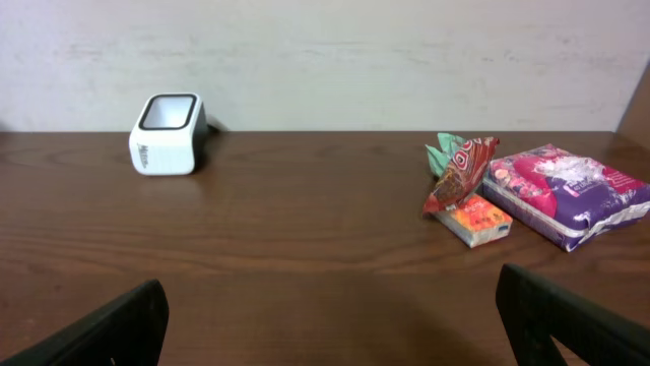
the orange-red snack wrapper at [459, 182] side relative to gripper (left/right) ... Right
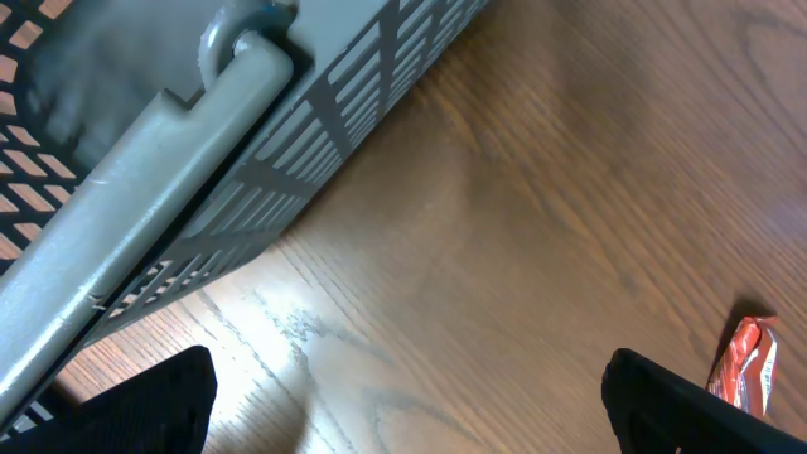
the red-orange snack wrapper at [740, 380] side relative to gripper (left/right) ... Right
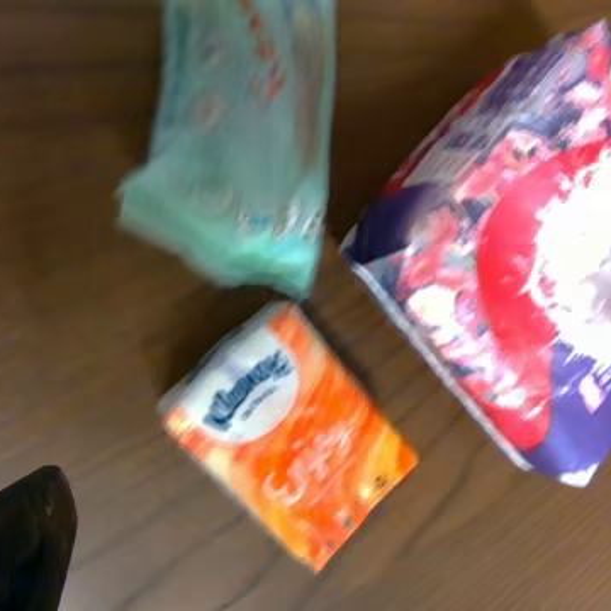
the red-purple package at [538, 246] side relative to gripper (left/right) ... Right
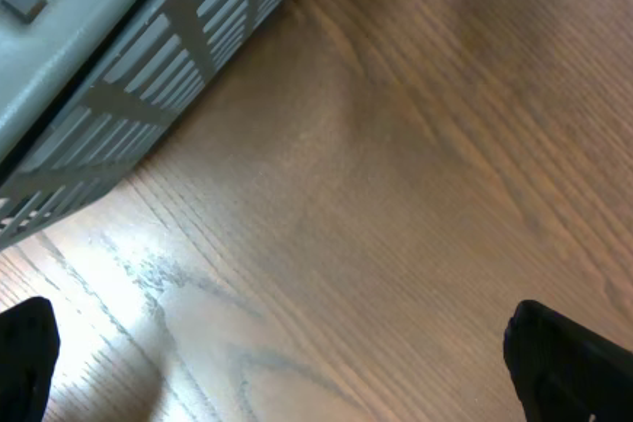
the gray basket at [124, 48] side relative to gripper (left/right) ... Left
